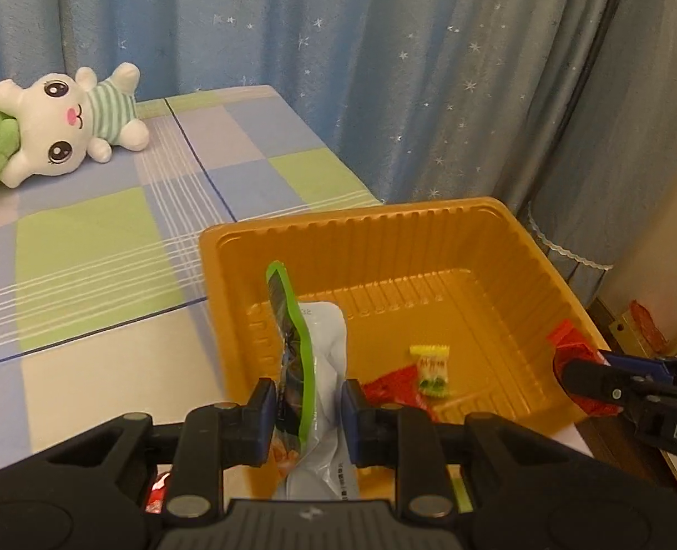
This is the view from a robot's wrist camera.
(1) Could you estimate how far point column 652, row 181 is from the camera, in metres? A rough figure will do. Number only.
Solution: 0.89
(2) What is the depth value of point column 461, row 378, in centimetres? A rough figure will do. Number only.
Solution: 31
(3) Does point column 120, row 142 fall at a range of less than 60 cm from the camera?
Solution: yes
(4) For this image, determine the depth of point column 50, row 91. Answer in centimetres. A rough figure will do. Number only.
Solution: 34
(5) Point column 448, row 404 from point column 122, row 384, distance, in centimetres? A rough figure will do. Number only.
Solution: 24
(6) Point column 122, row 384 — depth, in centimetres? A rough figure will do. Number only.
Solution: 26
